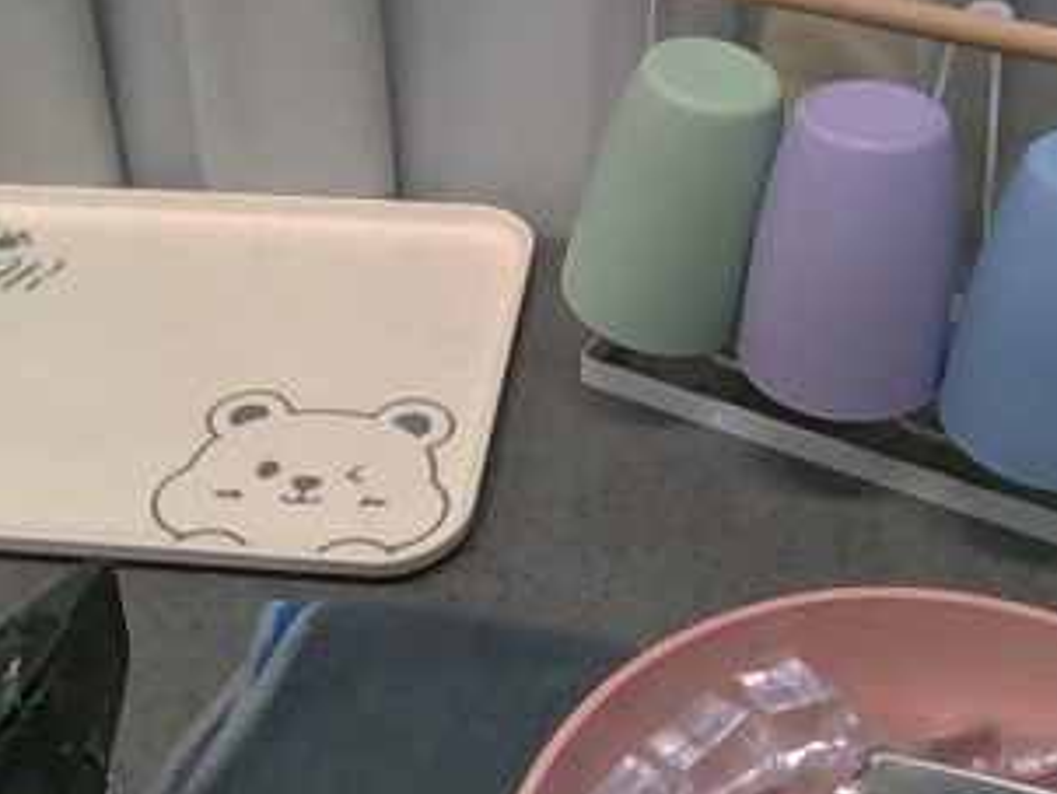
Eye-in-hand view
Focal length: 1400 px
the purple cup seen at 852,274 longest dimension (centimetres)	12.1
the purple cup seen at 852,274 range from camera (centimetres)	47.7
